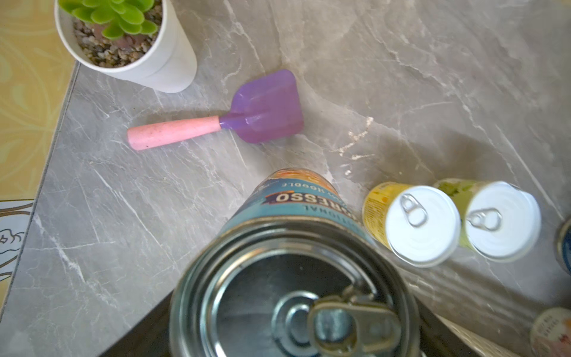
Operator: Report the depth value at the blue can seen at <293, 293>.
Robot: 6.9 centimeters
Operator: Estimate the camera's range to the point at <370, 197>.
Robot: 24.9 centimeters
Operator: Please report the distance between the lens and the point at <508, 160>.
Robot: 26.1 centimeters
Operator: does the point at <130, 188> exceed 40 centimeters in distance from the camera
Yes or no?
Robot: no
